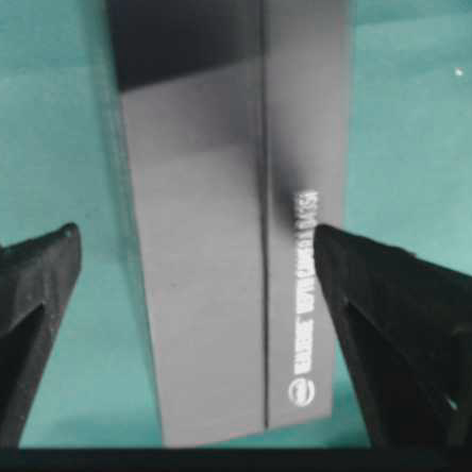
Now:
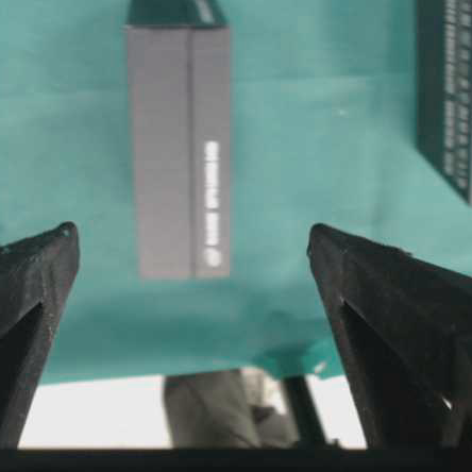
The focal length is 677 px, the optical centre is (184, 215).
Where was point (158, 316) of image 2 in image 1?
hidden
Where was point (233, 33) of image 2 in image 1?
out of view
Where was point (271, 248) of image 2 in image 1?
hidden
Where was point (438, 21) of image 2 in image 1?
out of view
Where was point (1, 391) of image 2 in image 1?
on the gripper
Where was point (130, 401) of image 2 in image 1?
hidden
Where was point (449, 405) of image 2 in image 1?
on the gripper
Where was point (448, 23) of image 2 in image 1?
out of view
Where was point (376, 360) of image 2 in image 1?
on the gripper
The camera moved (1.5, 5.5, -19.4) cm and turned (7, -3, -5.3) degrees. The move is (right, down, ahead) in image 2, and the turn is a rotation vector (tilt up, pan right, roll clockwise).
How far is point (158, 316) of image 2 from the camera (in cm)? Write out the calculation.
Same point in image 1: hidden, so can't triangulate
Depth by eye ≈ 49.9 cm
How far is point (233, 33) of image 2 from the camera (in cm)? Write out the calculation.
Same point in image 1: out of view, so can't triangulate
Depth by eye ≈ 41.4 cm
